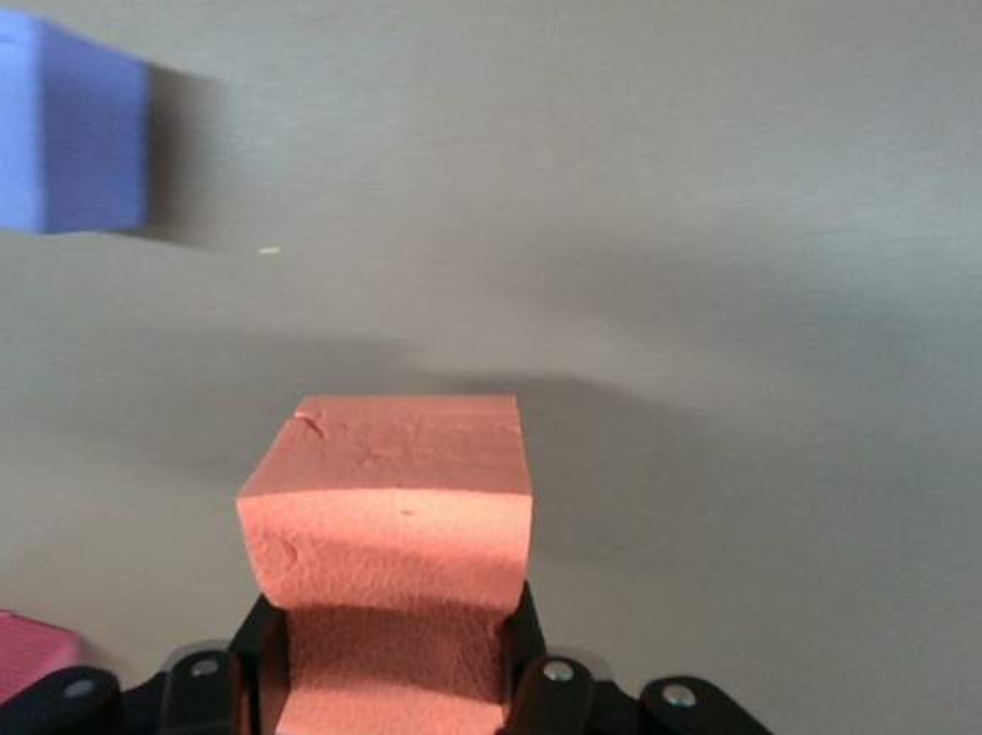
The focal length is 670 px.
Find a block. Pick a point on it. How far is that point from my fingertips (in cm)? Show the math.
Where the fingertips would meet: pixel (398, 637), depth ~ 16.4 cm
Block: pixel (14, 115), depth ~ 18.9 cm
Forward = object depth - fingertip depth = 18.9 - 16.4 = 2.5 cm
Right of the fingertips ~ -11.2 cm
Down from the fingertips ~ -14.0 cm
Straight-line distance = sqrt(forward**2 + right**2 + down**2) = sqrt(2.5**2 + (-11.2)**2 + (-14.0)**2) = 18.1 cm
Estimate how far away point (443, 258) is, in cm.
24.5
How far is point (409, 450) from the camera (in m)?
0.148
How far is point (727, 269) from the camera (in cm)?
23.6
